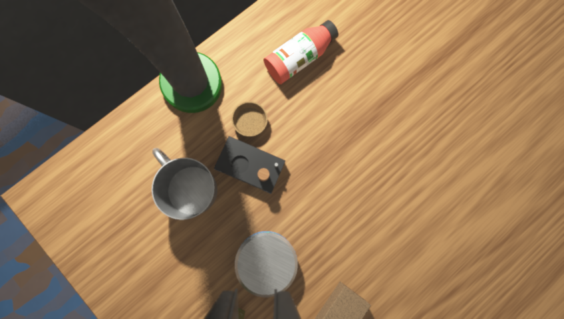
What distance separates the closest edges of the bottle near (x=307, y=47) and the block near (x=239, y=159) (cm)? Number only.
10.3

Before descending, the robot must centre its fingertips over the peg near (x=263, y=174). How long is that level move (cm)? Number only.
8.6

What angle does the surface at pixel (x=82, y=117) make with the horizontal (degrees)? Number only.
90

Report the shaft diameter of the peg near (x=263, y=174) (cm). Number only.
1.6

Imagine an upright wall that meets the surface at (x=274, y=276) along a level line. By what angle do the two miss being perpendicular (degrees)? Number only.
0

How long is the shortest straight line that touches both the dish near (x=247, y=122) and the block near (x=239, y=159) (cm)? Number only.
1.0

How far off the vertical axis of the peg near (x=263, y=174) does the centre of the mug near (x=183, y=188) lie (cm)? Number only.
10.3

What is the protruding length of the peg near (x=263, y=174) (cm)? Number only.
2.7

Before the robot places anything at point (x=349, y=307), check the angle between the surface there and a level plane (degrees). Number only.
0

